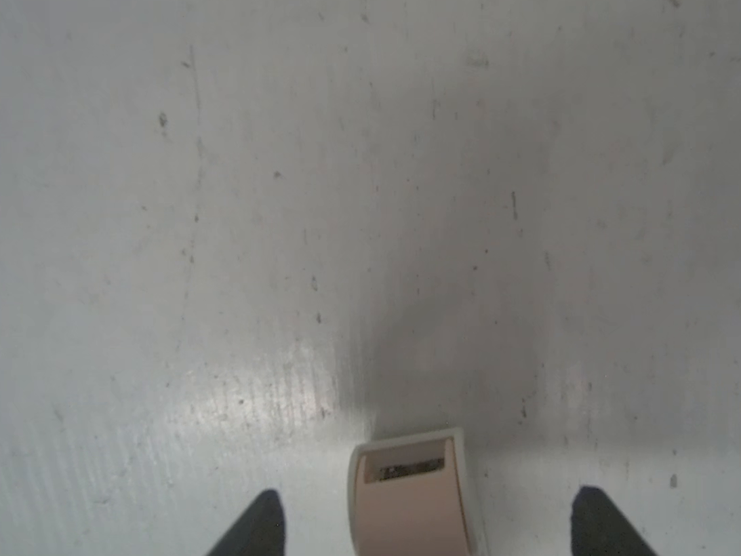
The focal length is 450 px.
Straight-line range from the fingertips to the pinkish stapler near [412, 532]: 0.006 meters.
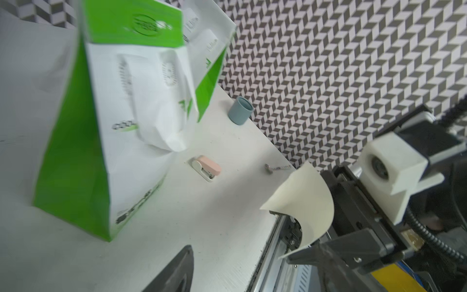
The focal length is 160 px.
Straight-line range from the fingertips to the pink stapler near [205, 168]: 0.317 meters.
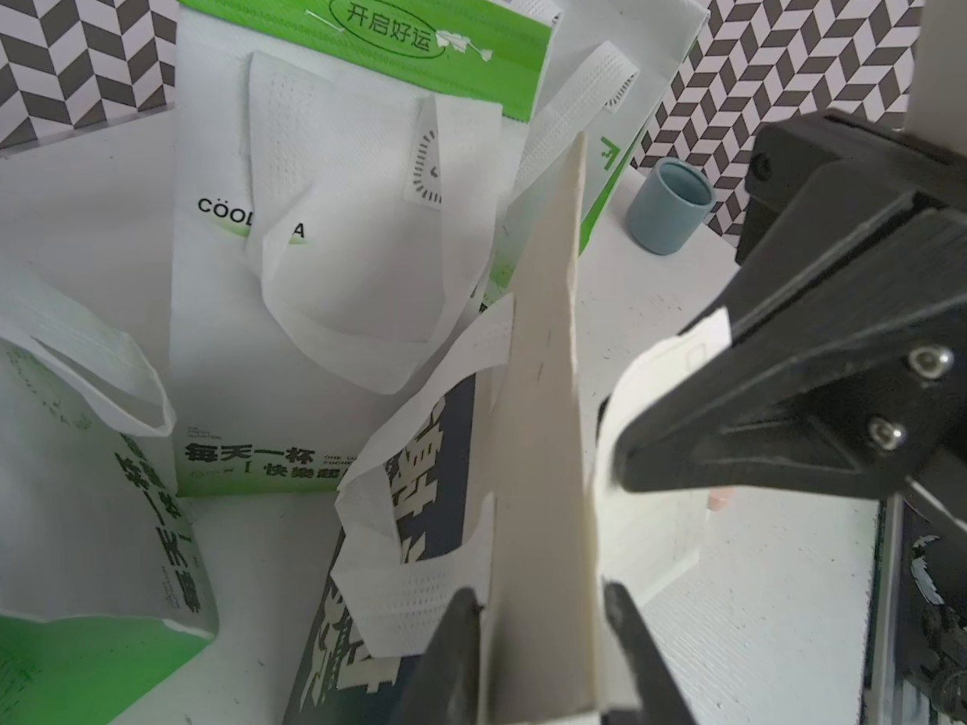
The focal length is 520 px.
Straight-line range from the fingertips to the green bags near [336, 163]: 0.142 meters.
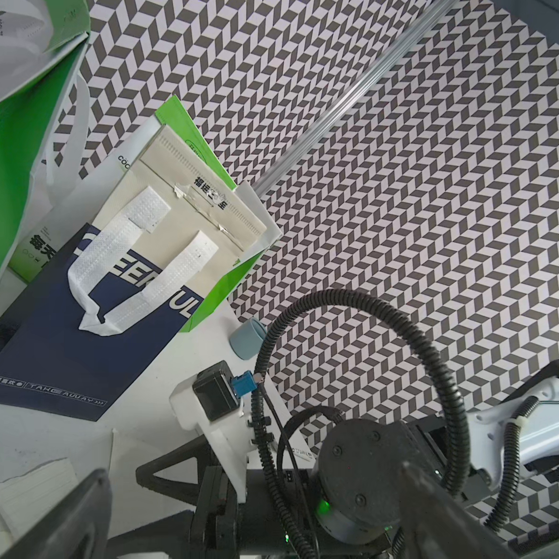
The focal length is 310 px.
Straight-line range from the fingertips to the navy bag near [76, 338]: 0.237 meters.
